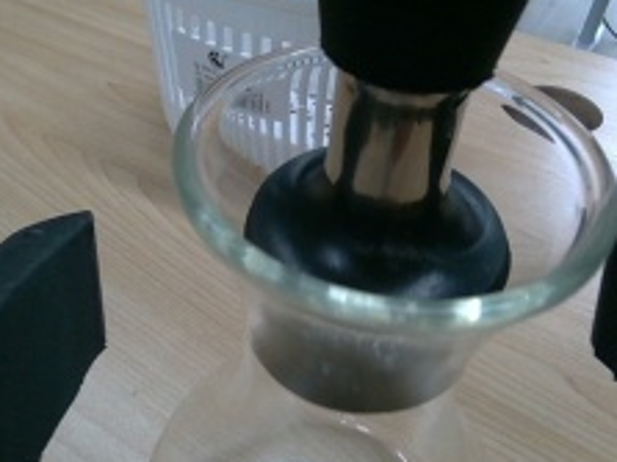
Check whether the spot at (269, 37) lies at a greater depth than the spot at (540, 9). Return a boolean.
False
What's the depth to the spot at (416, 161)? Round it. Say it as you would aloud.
Six centimetres.
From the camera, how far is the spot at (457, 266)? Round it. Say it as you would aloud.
Eight centimetres.
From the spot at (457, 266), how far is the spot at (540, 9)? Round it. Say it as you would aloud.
Two hundred seventeen centimetres.
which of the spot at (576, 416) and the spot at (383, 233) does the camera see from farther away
The spot at (576, 416).
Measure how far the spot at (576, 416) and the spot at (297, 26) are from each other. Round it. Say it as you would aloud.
Seventeen centimetres.
